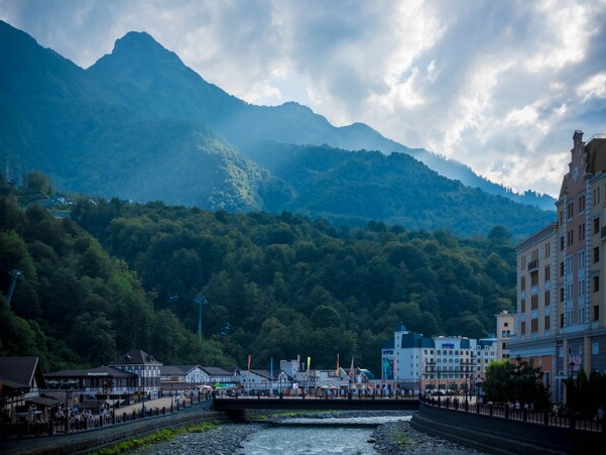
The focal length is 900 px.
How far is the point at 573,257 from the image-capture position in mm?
63407

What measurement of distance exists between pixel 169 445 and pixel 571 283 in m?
30.8

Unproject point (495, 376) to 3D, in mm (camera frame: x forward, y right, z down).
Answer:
(69400, 14842, 11501)

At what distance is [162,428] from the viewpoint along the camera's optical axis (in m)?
72.7

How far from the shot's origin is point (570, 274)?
64.3 m

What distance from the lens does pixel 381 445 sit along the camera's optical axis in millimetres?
68448

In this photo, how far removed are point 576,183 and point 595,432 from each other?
27.4 metres

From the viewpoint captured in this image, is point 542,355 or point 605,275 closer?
point 605,275

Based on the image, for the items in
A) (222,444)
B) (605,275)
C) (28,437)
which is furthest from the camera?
(222,444)

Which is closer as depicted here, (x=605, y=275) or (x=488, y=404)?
(x=605, y=275)

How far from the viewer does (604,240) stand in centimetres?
5634

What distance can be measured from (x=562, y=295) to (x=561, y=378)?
6314mm

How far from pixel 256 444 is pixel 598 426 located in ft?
113

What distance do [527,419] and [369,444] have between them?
21923 mm

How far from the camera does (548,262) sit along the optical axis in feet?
234

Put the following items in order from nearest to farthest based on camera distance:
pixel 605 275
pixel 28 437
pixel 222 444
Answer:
pixel 28 437, pixel 605 275, pixel 222 444

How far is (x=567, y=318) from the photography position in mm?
64469

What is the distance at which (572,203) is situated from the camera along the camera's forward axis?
6391cm

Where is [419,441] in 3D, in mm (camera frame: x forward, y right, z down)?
(67702, 8795, 16073)

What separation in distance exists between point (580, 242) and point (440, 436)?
18.4 meters

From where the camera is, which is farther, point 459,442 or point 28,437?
point 459,442

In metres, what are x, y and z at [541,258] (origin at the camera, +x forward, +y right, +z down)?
(73.35, 19.46, 2.55)

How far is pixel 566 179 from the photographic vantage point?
66.2m
